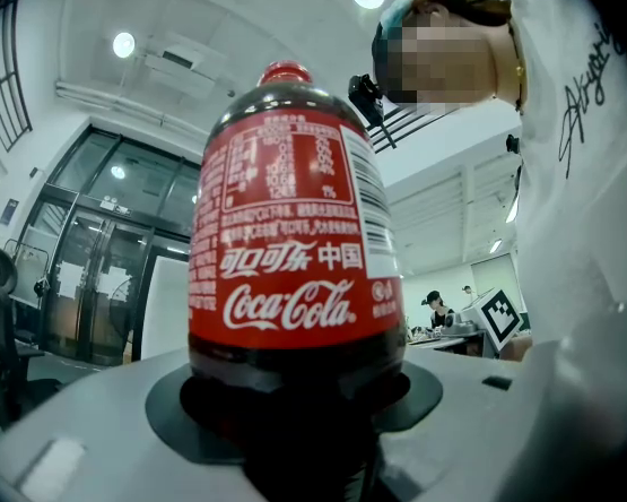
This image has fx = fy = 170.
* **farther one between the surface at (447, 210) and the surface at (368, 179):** surface at (447, 210)
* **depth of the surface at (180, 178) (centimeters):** 287.3
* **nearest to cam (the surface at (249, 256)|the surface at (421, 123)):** surface at (249, 256)
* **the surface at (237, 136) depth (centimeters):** 8.9
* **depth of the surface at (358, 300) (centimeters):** 7.4
